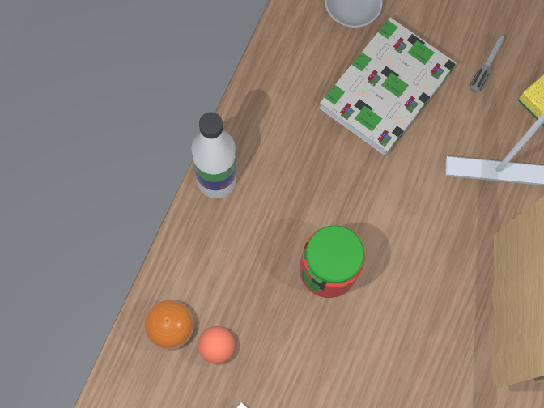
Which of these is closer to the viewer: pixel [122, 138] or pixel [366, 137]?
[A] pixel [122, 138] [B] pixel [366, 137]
[B]
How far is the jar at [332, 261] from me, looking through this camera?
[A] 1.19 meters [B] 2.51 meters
[A]
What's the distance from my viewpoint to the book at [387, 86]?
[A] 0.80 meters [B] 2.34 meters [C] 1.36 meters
[C]
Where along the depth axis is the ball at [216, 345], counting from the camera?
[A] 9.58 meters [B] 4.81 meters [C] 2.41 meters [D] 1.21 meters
[D]
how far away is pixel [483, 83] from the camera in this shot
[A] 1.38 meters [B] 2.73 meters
[A]
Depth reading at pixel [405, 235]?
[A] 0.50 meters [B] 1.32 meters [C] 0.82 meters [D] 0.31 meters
[B]
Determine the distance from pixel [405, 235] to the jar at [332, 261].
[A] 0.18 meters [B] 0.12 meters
[A]
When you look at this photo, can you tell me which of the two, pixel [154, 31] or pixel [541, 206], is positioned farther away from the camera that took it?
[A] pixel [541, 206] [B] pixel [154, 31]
[B]
